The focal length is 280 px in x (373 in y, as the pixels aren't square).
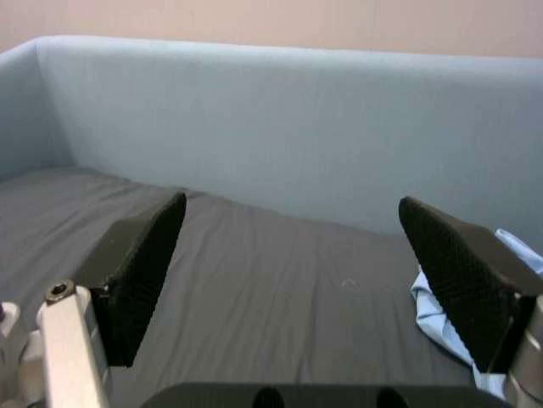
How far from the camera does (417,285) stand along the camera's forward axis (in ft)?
1.579

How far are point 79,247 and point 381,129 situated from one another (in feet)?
2.343

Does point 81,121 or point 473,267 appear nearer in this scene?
point 473,267

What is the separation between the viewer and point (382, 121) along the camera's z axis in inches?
27.21

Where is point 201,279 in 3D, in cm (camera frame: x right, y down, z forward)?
(-12.5, 10.2, 50.9)

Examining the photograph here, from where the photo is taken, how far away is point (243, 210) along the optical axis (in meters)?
0.727

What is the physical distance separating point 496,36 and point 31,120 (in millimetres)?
1383

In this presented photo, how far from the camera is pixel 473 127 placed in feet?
2.112

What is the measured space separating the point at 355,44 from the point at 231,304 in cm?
65.4

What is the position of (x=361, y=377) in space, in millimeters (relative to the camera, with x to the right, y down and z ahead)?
(129, 180, 382)

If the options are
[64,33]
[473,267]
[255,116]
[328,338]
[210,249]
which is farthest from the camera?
[64,33]

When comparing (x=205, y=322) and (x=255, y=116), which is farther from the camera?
(x=255, y=116)

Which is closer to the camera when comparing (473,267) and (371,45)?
(473,267)

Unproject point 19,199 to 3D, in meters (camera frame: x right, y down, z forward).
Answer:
(-0.645, -0.012, 0.704)

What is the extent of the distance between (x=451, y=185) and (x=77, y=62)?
1.141m

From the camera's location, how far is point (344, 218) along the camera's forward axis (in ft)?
2.490

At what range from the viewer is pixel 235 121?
2.585ft

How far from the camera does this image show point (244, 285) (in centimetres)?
50.5

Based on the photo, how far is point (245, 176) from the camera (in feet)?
2.652

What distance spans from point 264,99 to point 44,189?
63.9cm

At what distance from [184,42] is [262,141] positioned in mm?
339

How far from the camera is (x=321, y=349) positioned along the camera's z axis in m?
0.412

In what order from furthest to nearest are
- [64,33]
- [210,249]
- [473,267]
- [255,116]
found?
[64,33], [255,116], [210,249], [473,267]
